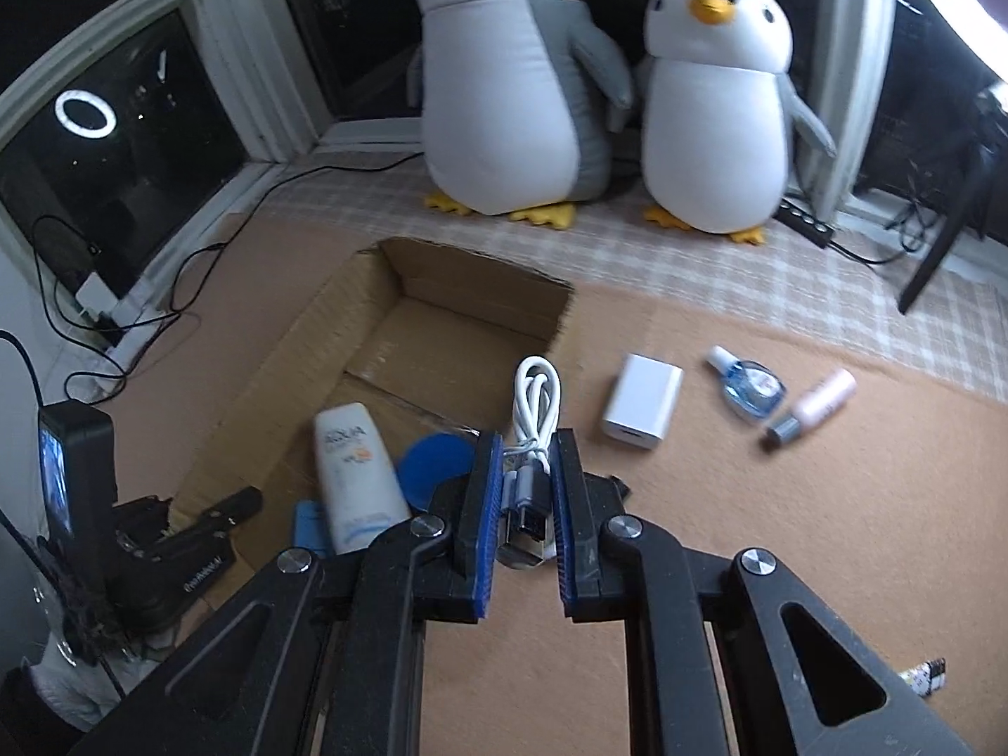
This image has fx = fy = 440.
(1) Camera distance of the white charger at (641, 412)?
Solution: 23.4 centimeters
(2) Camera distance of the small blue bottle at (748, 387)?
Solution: 23.8 centimeters
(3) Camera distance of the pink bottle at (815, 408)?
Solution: 21.7 centimeters
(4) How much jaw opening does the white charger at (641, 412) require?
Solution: 3.7 centimeters
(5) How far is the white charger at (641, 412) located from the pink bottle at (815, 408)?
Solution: 11.2 centimeters
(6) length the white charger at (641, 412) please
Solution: 5.2 centimeters
